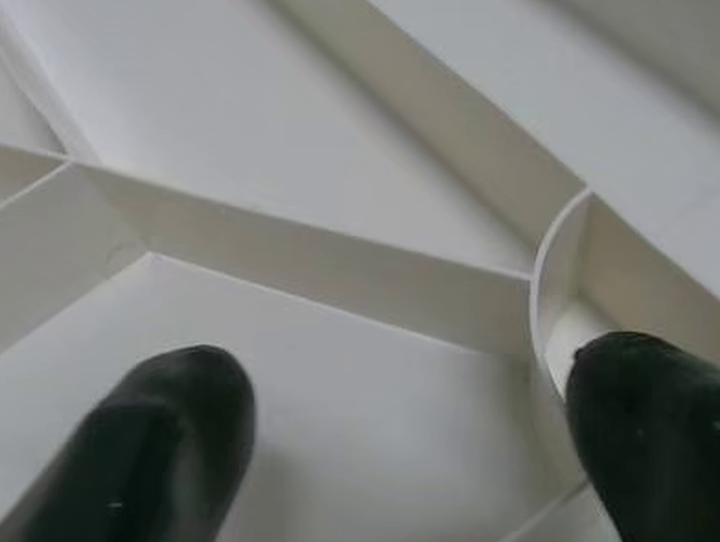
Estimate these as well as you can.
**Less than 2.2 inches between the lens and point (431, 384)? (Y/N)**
N.

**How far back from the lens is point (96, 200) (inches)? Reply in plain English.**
6.2 inches, roughly.

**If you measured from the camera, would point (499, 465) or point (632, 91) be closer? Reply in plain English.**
Point (499, 465), it seems.

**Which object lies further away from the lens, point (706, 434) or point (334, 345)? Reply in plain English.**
I'd go with point (334, 345).

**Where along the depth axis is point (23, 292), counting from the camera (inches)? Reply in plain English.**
It's about 6.1 inches away.

